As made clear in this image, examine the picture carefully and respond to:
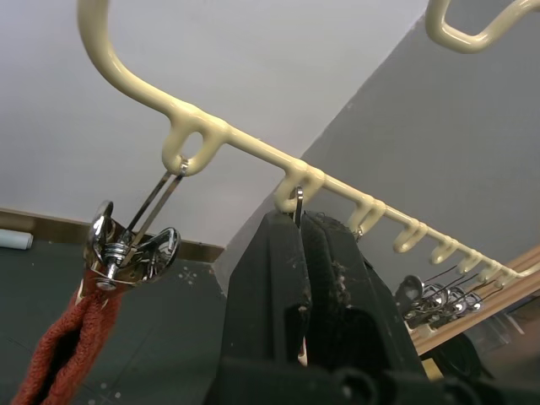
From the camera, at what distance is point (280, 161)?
109 mm

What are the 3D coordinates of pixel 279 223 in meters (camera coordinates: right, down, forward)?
(0.002, 0.006, 0.083)

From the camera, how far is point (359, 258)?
0.242 ft

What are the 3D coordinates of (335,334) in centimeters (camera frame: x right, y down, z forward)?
(1.2, 2.6, 6.4)

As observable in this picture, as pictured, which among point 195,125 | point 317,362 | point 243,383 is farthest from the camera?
point 195,125

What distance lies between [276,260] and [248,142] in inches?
1.90

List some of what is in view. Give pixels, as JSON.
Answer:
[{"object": "brick red sock", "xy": [56, 359]}]

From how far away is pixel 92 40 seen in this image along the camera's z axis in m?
0.082

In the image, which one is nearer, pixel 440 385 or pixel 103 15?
pixel 440 385

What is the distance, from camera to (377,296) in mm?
67

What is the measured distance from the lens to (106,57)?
8.1 cm

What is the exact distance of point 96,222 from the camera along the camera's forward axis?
16.5 cm

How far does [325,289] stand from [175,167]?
0.208ft

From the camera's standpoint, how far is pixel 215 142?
0.103 metres

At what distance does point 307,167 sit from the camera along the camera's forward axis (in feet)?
0.364
